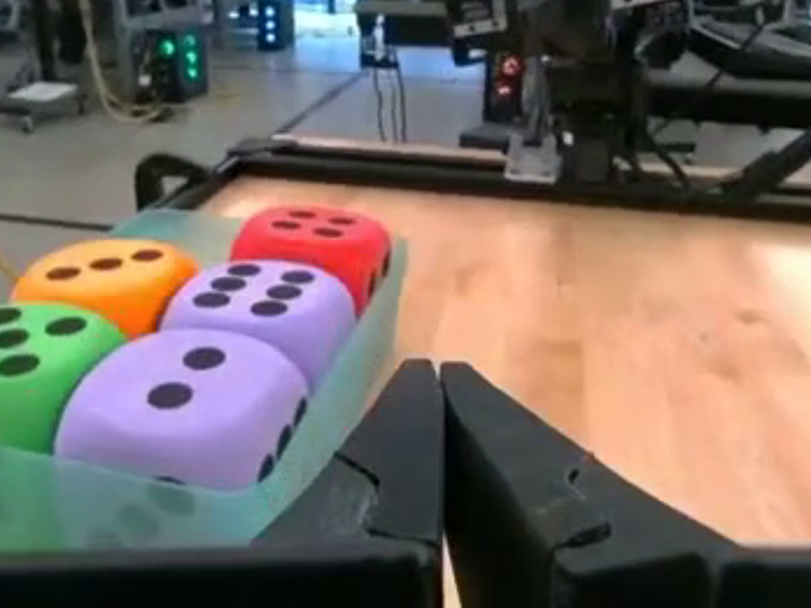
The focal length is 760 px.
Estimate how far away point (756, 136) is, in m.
1.03
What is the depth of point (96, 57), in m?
4.48
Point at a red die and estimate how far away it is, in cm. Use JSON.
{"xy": [332, 238], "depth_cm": 41.4}
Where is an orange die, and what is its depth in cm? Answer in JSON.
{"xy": [115, 276], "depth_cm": 37.6}
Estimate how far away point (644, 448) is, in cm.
38.8
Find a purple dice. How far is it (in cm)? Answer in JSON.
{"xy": [182, 413], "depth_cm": 27.2}
